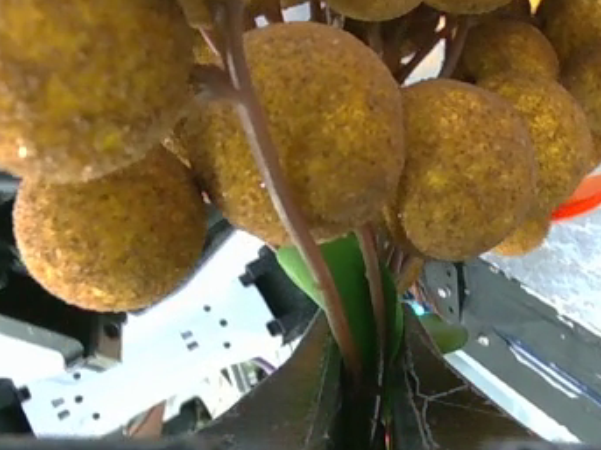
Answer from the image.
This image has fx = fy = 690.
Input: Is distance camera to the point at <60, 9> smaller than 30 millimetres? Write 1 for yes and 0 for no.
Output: 0
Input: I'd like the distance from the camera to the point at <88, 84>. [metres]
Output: Depth: 0.067 metres.
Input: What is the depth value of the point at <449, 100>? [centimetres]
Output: Its depth is about 10.6 centimetres.
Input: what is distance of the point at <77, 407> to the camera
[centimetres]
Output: Estimated at 54.4 centimetres.
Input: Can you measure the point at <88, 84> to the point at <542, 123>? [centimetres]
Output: About 8.8 centimetres, straight-line.
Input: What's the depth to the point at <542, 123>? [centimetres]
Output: I'd estimate 12.6 centimetres.
